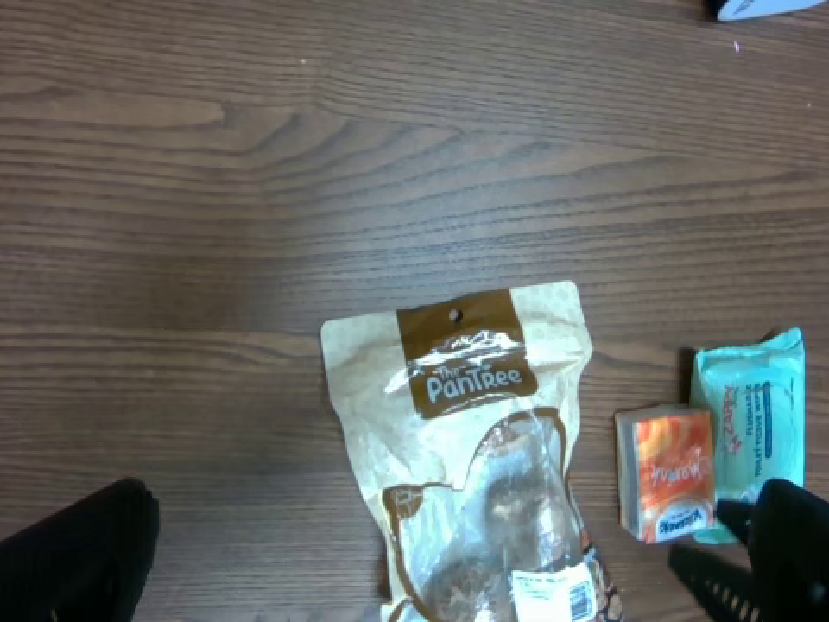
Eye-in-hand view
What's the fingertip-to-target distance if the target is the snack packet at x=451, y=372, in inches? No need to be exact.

approx. 8in

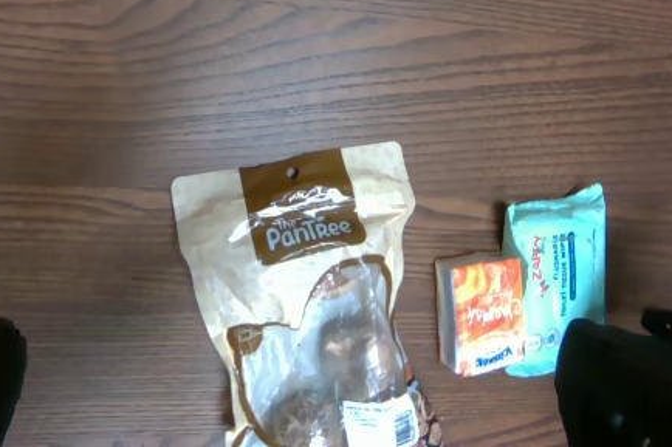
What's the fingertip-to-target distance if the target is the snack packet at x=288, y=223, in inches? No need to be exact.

approx. 8in

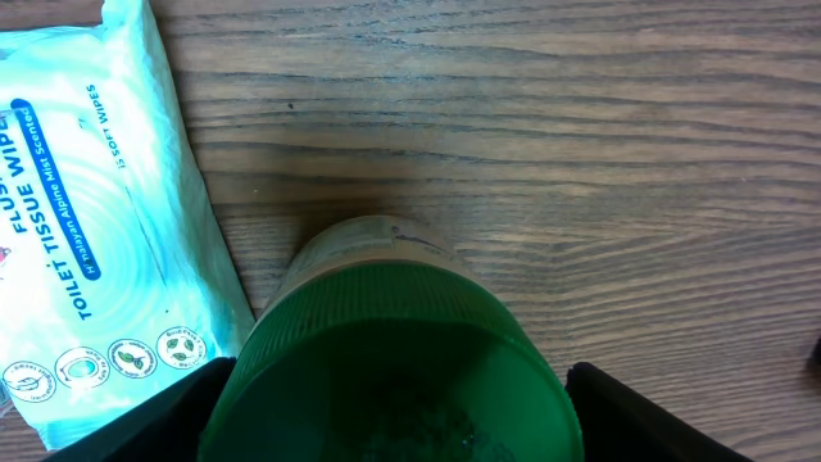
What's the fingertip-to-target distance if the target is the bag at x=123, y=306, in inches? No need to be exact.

approx. 3in

